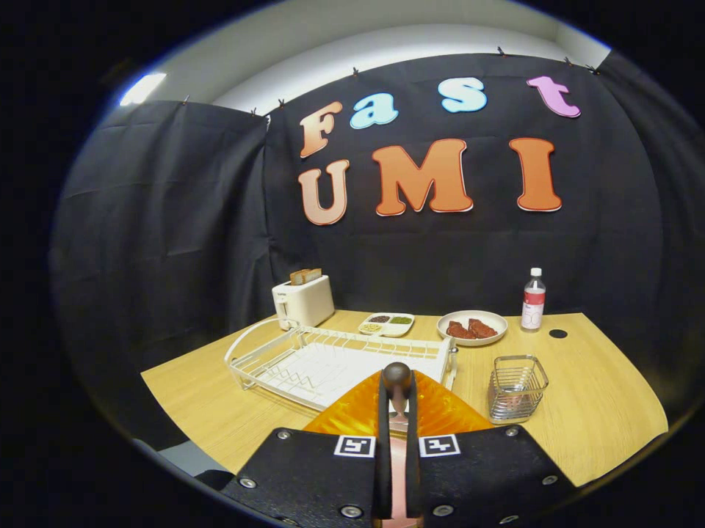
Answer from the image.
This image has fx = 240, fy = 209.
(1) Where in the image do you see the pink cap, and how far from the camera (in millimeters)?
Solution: I can't tell, because I don't see any pink cap.
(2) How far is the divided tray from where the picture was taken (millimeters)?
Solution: Roughly 674 millimeters.
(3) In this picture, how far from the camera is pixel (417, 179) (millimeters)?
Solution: Roughly 759 millimeters.
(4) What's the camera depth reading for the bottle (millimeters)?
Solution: Roughly 455 millimeters.
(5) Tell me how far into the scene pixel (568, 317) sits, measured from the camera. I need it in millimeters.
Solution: Roughly 464 millimeters.
